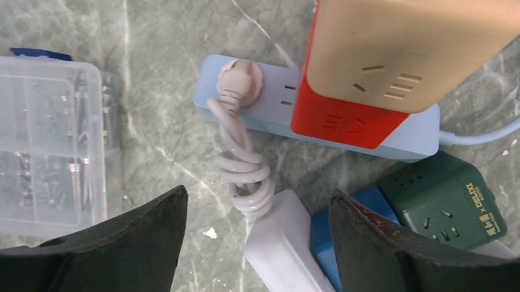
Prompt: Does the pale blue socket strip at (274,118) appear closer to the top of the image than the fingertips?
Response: yes

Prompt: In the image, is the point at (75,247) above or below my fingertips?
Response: below

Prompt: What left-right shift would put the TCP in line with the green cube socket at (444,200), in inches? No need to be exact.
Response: right 5 in

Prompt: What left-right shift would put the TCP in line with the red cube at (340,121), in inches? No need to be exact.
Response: right 2 in

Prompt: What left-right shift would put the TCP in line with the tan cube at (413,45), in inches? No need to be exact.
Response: right 2 in

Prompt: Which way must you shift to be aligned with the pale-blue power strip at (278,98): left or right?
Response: right

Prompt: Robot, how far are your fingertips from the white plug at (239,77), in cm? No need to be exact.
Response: 7 cm

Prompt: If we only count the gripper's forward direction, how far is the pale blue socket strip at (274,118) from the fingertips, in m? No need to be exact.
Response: 0.06 m

